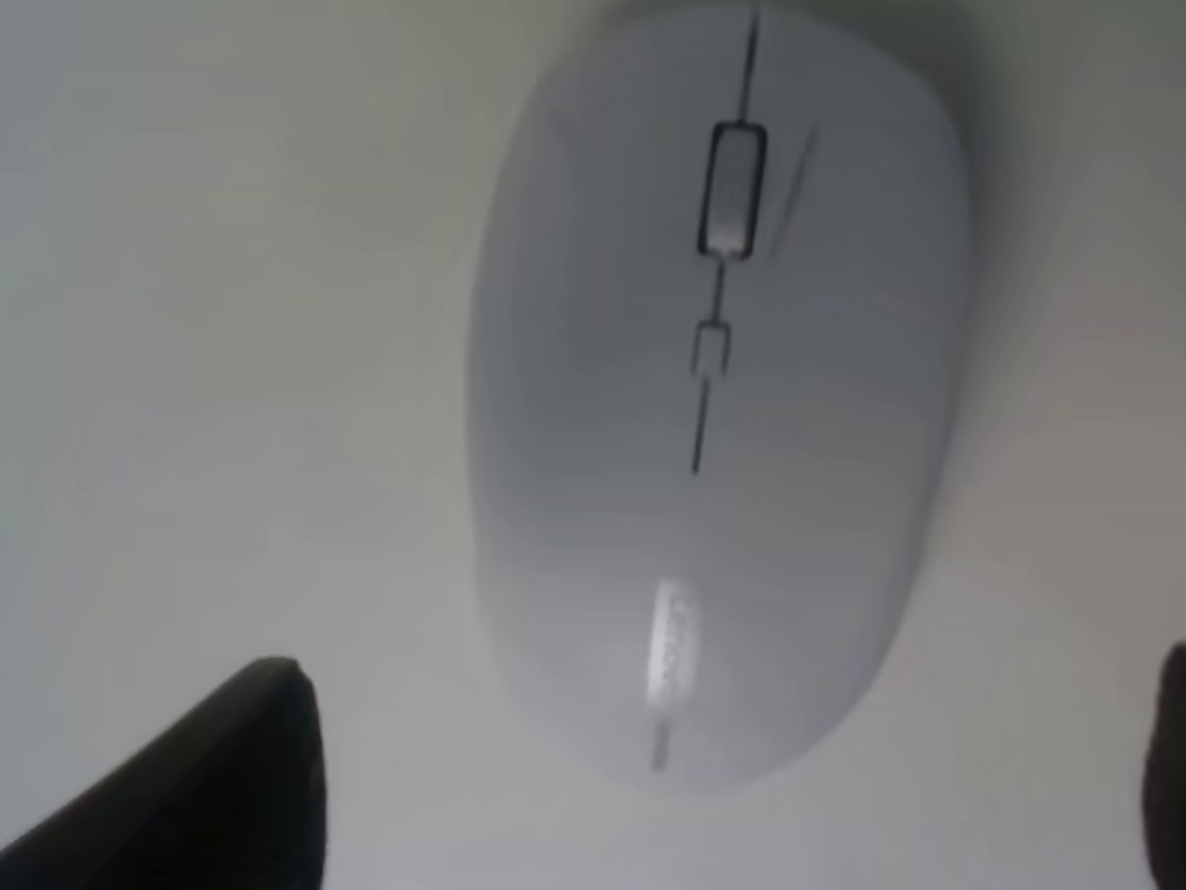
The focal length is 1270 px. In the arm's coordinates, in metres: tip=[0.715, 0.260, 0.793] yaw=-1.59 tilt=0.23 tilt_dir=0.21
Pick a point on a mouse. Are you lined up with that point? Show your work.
Mouse: pixel (713, 388)
Going straight down, the gripper lands at: (722, 595)
Offset right in the picture ≈ -0.001 m
Offset up in the picture ≈ 0.026 m
Picture right, in the arm's axes = (cos(yaw), sin(yaw)) = (cos(-1.59), sin(-1.59)) = (-0.019, -1.000)
Picture up, in the arm's axes = (-sin(yaw), cos(yaw)) = (1.000, -0.019)
Move = offset right × picture right + offset up × picture up = -0.001 × (-0.019, -1.000) + 0.026 × (1.000, -0.019) = (0.026, 0.001) m
Goal = tip + move = (0.715, 0.260) + (0.026, 0.001) = (0.741, 0.261) m
Distance to move = √(0.026² + 0.001²) = 0.026 m
Lined up (within 0.02 m)? 0.026 ≥ 0.02, so no
